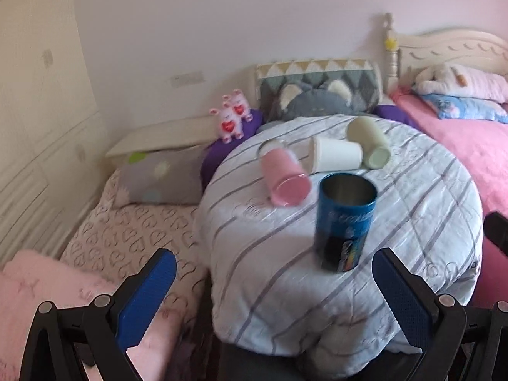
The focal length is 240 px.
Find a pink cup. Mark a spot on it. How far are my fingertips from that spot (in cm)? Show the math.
Where the fingertips would meet: pixel (272, 243), depth ≈ 13.1 cm
Pink cup: pixel (289, 186), depth ≈ 36.6 cm
Ahead = object depth − fingertip depth = 36.6 − 13.1 = 23.5 cm
Right of the fingertips ≈ 2.6 cm
Down from the fingertips ≈ -2.8 cm
Distance = √(ahead² + right² + down²) = √(23.5² + 2.6² + (-2.8)²) = 23.8 cm
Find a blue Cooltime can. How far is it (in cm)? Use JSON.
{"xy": [347, 196], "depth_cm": 26.1}
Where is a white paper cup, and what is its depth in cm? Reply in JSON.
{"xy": [330, 155], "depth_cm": 41.7}
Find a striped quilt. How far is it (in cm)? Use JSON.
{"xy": [276, 304], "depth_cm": 29.5}
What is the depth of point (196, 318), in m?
0.679
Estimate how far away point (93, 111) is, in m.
1.521
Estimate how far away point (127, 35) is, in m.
1.221
